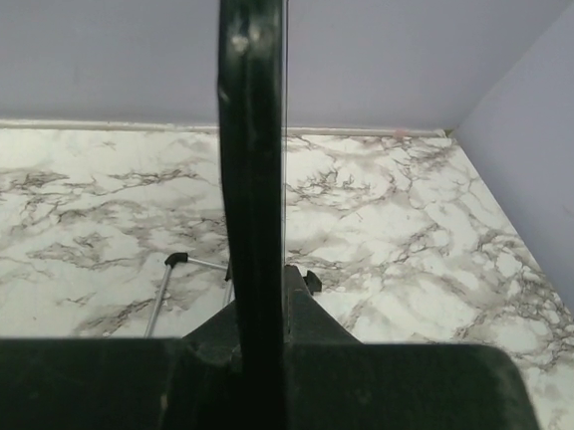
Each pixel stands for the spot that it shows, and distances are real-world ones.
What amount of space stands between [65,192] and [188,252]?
14.6 cm

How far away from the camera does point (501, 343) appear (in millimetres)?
507

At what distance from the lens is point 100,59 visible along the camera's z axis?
43.1cm

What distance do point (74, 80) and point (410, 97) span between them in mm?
498

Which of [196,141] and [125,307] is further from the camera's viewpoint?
[196,141]

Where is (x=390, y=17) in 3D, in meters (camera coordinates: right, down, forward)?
(0.133, -0.255, 0.504)

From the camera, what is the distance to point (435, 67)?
0.615 m

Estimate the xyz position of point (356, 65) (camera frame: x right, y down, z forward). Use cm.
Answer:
(9.9, -21.3, 55.6)

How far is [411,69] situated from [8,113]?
0.542 m

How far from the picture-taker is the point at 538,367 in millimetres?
505

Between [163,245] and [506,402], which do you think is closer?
[506,402]

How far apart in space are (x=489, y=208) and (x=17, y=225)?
0.682 meters

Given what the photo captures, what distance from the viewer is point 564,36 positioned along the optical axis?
601 millimetres

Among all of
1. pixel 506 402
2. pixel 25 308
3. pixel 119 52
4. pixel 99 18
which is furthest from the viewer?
pixel 119 52

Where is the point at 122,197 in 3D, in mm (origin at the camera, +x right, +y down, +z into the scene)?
(-185, -19, 442)

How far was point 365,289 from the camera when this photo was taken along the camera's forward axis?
48.3 cm

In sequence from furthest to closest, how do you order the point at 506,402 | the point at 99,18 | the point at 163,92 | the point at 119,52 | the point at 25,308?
the point at 163,92
the point at 119,52
the point at 99,18
the point at 25,308
the point at 506,402

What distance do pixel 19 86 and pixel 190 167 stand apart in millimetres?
199

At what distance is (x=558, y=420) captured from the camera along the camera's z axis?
1.532ft

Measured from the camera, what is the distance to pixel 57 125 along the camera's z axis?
469 millimetres

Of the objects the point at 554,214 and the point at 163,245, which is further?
the point at 554,214

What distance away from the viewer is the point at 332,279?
0.475m

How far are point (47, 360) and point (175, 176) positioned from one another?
18.44 inches
